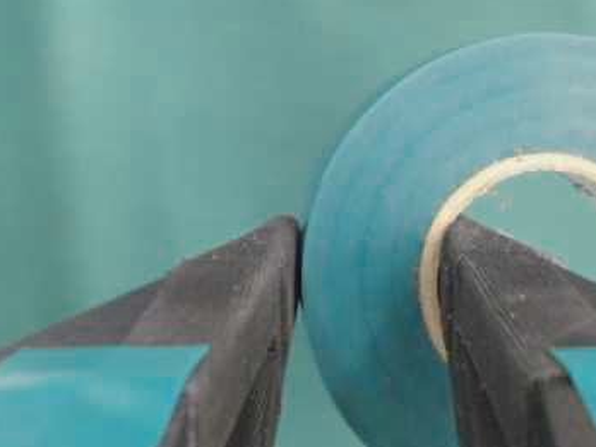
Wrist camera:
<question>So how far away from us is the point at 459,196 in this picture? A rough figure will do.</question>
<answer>6 in</answer>
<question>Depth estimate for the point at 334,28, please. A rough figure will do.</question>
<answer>9 in</answer>
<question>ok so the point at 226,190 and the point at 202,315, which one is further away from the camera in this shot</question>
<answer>The point at 226,190</answer>
